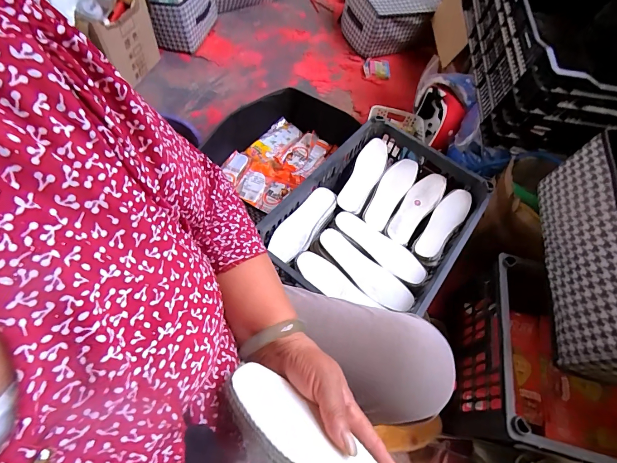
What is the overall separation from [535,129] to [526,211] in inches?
7.60

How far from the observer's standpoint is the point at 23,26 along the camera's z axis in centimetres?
16.5

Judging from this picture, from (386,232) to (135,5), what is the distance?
3.795 feet

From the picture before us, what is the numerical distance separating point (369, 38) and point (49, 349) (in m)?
1.610

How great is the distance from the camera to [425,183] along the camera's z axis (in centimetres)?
83.9

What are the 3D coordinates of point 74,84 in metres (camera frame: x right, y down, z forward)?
(-0.126, -0.079, 0.181)

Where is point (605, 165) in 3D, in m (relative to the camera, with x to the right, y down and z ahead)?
(0.525, -0.117, 0.593)

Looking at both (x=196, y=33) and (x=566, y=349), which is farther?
(x=196, y=33)

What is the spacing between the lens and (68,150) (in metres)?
0.181

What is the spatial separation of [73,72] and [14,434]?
178 mm

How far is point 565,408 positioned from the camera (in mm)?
745

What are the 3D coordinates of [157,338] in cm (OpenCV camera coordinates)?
(-9.6, 6.8, 21.3)

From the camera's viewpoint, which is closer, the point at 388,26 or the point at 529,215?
the point at 529,215

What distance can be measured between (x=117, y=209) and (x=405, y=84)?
136.1 centimetres

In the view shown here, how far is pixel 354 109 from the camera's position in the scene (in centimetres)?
127.3

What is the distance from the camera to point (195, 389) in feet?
0.789

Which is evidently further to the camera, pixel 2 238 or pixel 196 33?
pixel 196 33

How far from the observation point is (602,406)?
748 millimetres

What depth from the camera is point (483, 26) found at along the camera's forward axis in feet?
3.136

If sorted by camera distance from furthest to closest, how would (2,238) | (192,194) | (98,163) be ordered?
1. (192,194)
2. (98,163)
3. (2,238)

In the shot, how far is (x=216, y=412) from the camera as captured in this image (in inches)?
11.28

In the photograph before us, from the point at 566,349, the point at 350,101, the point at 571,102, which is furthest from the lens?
the point at 350,101

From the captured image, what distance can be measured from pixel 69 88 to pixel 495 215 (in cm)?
85.9
